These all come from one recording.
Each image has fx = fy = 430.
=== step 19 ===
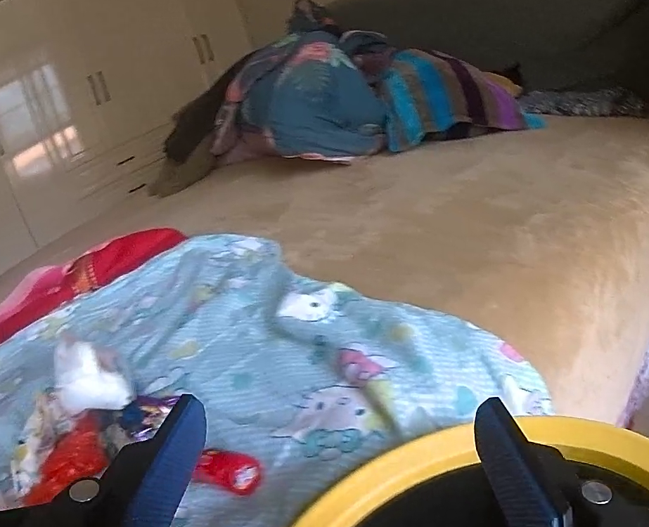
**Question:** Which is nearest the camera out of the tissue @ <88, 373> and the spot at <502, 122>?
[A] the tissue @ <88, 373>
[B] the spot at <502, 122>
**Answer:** [A]

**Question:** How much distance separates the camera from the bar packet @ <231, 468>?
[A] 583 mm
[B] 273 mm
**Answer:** [B]

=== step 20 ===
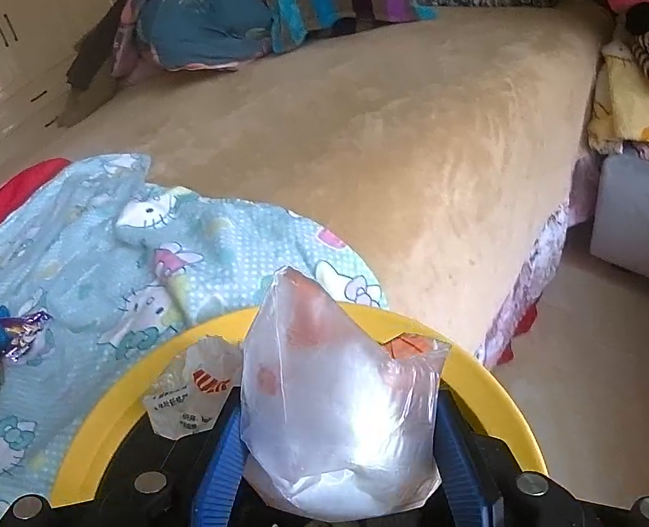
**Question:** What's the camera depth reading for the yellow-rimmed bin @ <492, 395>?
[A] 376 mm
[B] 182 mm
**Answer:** [B]

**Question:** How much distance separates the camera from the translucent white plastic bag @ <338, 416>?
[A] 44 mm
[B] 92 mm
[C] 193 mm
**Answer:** [B]

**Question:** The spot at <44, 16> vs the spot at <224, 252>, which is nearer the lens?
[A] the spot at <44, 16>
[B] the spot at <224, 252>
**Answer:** [B]

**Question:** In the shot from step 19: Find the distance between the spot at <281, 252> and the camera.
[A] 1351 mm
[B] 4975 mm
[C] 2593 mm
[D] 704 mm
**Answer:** [D]

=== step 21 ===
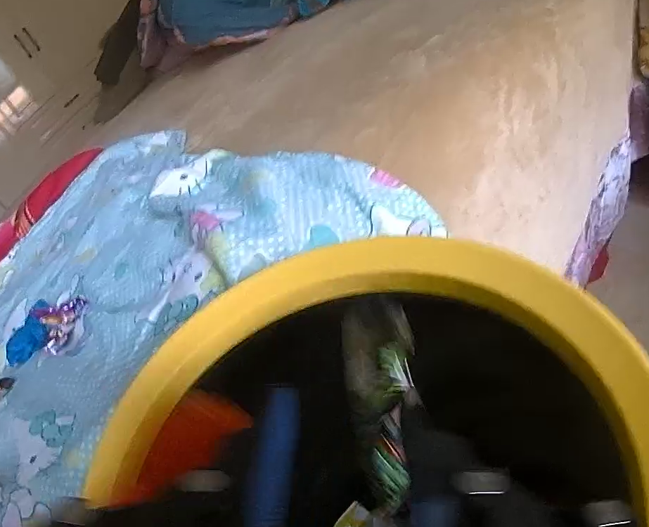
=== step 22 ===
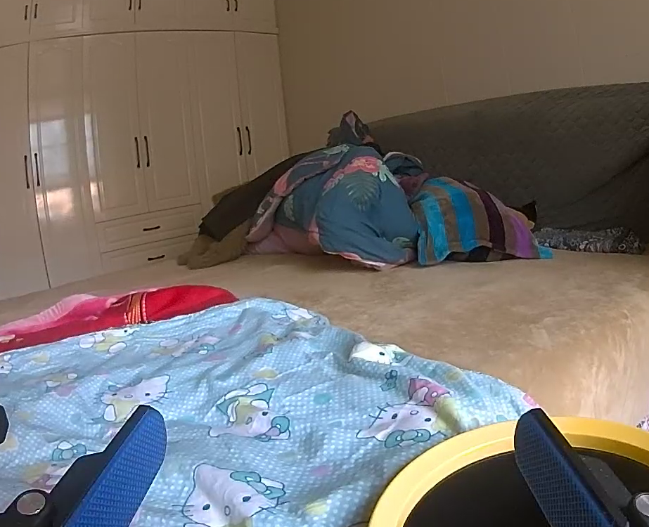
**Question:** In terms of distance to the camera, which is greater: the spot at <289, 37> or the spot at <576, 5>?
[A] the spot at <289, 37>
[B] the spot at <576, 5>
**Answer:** [A]

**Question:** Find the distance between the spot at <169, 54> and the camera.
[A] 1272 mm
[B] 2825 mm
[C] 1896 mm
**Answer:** [B]

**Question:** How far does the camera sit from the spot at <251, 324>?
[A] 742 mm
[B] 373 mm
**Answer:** [A]

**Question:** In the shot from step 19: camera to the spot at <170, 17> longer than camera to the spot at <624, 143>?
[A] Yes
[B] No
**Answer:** [A]

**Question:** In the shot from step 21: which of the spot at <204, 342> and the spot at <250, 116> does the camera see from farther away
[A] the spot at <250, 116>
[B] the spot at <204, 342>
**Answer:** [A]

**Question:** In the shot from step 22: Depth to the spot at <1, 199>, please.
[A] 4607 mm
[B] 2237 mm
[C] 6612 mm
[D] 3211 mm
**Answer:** [B]

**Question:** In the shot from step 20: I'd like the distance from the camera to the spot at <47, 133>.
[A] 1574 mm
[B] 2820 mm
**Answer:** [A]

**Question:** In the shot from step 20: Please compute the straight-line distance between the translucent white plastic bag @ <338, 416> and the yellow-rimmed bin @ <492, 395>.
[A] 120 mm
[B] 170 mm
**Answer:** [A]

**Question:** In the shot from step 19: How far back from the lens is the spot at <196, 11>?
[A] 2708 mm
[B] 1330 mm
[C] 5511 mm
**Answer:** [A]

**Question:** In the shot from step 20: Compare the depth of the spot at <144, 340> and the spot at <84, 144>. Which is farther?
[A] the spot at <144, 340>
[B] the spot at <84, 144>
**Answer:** [B]

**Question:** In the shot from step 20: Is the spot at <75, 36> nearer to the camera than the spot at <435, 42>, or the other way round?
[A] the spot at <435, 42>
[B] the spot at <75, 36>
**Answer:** [A]

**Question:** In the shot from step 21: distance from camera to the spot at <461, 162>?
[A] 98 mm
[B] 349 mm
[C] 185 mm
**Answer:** [B]

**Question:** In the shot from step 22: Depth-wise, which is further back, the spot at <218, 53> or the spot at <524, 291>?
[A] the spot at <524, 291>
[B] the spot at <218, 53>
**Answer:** [B]

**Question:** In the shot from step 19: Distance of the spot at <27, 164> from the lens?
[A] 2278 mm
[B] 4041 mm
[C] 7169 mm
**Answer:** [A]

